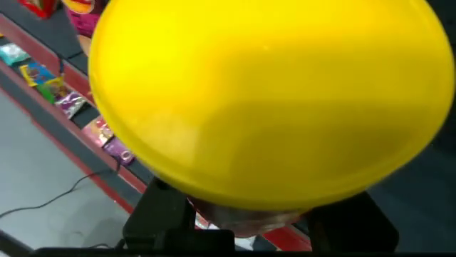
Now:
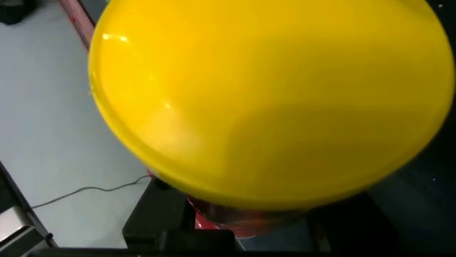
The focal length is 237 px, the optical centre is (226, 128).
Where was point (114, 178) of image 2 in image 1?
[44, 192]
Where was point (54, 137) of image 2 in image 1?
out of view
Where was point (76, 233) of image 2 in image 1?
out of view
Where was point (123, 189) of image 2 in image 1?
[59, 200]
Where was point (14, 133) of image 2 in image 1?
out of view
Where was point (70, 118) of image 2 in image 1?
out of view
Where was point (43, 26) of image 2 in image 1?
out of view
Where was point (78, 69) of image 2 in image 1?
out of view
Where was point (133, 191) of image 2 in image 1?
[72, 198]
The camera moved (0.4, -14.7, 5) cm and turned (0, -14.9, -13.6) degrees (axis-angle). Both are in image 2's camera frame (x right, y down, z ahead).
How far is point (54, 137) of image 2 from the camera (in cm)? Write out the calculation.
Match in image 1: out of view, so can't triangulate
Estimated depth ≈ 135.8 cm
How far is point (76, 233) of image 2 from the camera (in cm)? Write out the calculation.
Match in image 1: out of view, so can't triangulate
Estimated depth ≈ 117.8 cm
